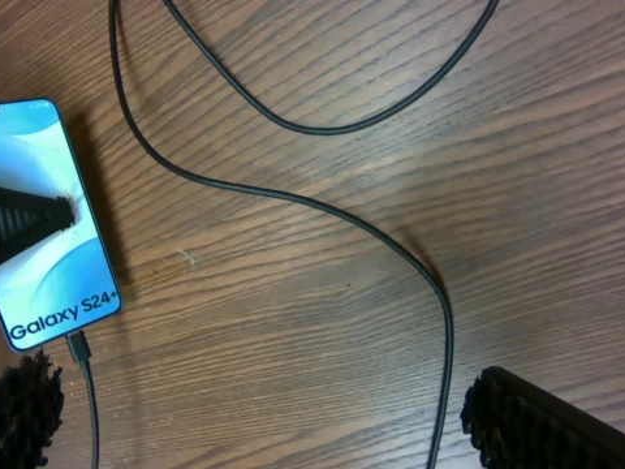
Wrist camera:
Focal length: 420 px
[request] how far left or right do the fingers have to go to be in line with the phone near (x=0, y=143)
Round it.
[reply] 17 cm to the left
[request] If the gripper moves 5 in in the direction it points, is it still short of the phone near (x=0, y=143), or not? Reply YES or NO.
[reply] YES
